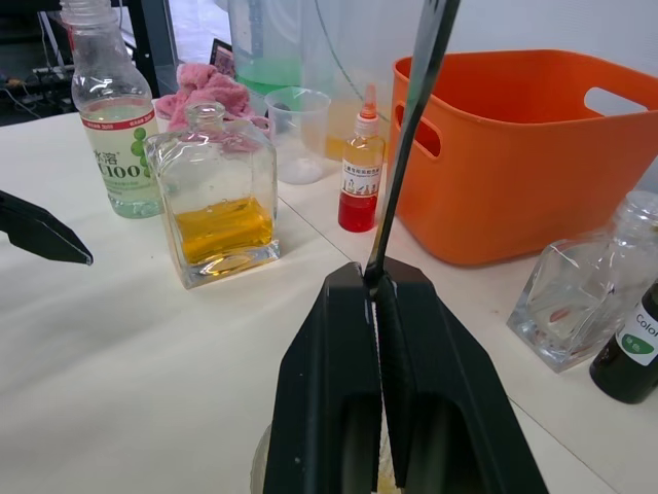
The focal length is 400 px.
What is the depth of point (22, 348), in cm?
28.3
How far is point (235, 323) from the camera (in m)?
0.318
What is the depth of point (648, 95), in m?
0.382
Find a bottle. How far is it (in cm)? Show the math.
Pixel: (110, 92)
Edge pixels: (81, 117), (151, 91)
Size in pixels = sqrt((151 - 81)**2 + (117 - 91)**2) = 75 px
Physical size ~ 6.4 cm
Distance = focal length * physical size / size in pixels = 400 * 6.4 / 75 = 34.1 cm
